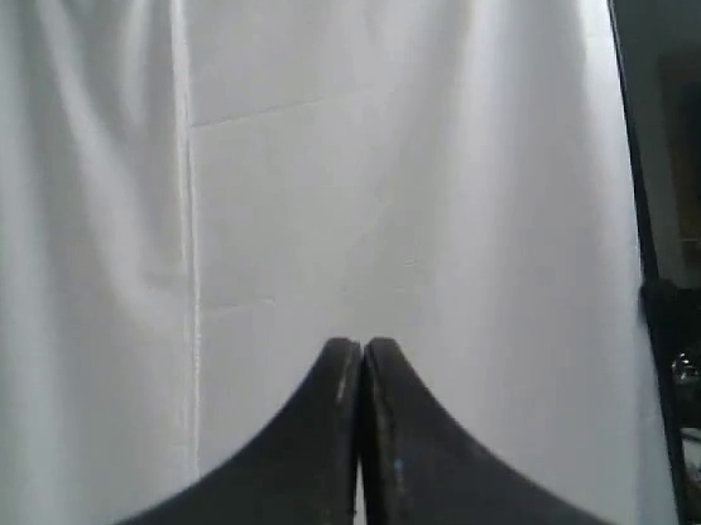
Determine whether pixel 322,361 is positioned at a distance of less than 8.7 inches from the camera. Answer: yes
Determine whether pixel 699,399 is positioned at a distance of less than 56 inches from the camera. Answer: no
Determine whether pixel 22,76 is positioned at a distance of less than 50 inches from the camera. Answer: yes
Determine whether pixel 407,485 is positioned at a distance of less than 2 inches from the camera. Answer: no
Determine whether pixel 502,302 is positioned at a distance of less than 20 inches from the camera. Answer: no
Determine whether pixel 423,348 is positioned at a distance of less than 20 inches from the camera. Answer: no
